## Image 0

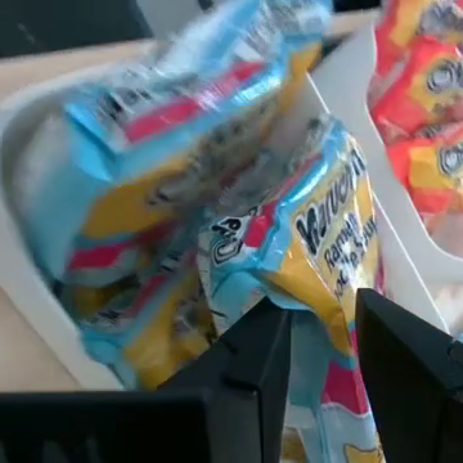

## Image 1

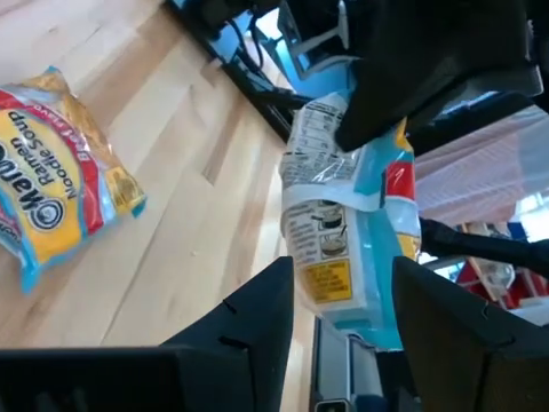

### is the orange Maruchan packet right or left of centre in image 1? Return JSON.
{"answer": "left"}

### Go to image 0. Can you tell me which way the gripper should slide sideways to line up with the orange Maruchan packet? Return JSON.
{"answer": "right"}

